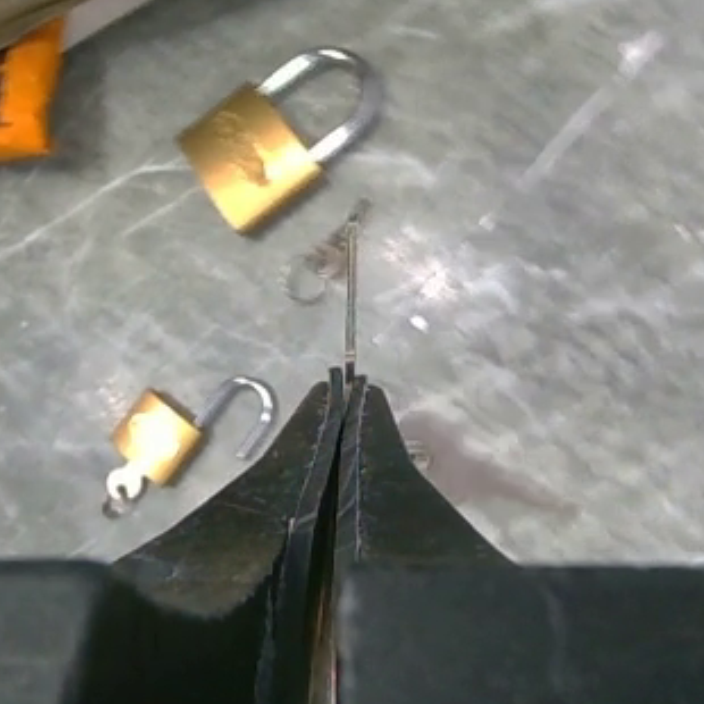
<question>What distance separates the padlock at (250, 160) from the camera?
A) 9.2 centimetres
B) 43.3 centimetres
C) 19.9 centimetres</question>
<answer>B</answer>
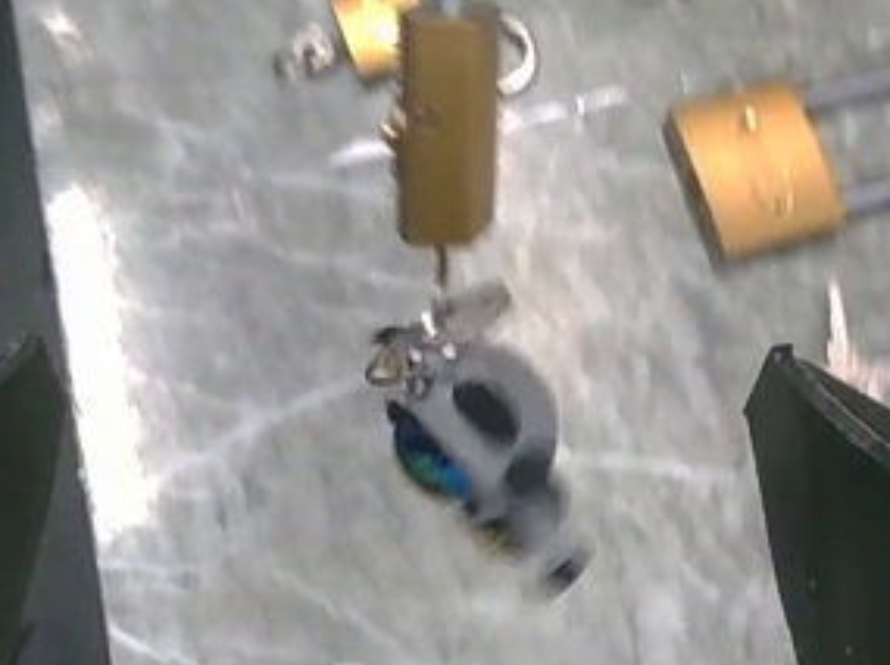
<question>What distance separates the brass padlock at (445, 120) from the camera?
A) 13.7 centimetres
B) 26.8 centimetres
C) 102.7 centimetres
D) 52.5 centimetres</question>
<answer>A</answer>
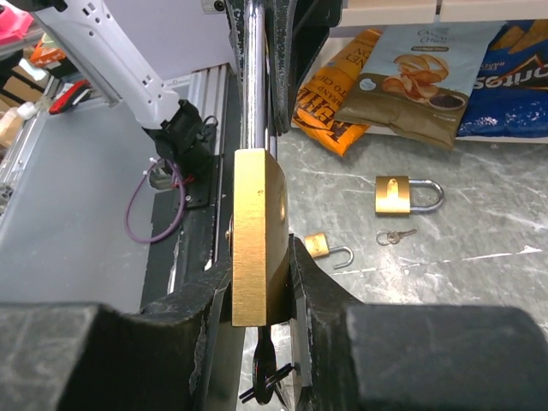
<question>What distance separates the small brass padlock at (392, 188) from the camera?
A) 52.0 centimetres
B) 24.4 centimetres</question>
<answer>A</answer>
